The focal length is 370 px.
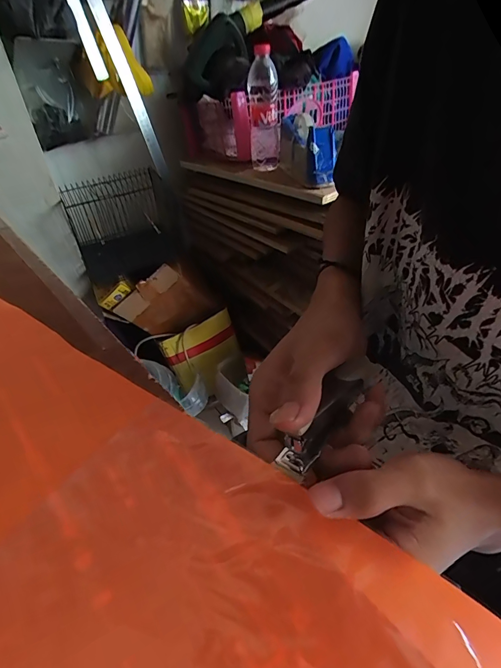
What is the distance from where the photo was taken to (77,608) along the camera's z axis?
15.7 centimetres

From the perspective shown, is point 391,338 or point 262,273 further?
point 262,273

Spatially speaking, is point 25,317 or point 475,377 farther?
point 25,317

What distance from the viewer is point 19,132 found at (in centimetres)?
71.6

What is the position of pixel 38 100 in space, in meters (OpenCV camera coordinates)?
(-0.442, -0.488, 0.774)

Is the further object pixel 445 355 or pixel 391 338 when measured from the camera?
pixel 391 338

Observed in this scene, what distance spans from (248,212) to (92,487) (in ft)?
2.545

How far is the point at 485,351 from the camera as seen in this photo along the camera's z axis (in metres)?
0.214

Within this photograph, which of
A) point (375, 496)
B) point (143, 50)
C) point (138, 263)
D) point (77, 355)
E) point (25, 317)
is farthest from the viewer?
point (138, 263)

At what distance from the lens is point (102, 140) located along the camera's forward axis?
0.910m

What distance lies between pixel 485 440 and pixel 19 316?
0.367 metres

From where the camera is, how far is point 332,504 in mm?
169

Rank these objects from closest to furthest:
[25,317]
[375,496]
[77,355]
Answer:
[375,496]
[77,355]
[25,317]

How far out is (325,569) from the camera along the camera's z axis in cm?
16.7

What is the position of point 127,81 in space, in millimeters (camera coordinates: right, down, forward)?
(-242, -497, 730)

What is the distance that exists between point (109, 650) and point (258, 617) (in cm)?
6.0

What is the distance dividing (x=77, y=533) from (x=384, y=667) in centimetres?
14.3

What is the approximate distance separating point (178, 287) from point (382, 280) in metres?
0.751

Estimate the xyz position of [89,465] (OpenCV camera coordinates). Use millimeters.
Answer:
(-89, 73, 205)

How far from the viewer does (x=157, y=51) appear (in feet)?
2.787

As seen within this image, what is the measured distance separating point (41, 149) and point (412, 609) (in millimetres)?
978

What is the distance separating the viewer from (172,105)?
907mm

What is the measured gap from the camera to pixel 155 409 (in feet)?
0.762
